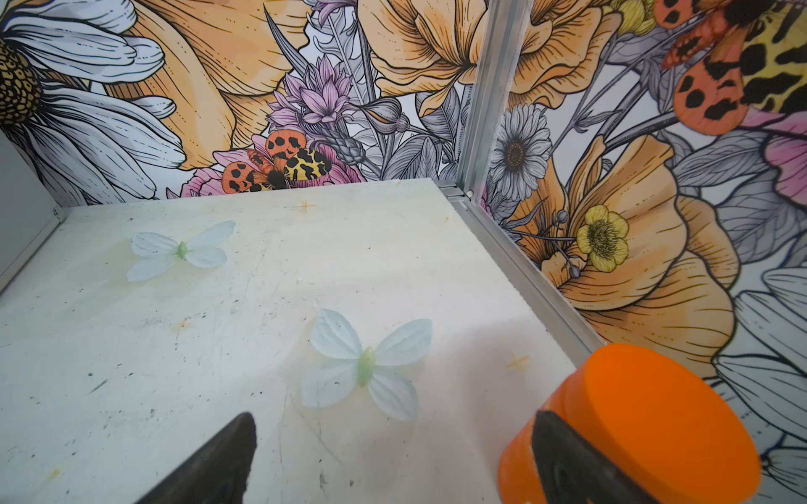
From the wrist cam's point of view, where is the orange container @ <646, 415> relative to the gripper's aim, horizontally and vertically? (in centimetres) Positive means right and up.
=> [8.7, 0.2]
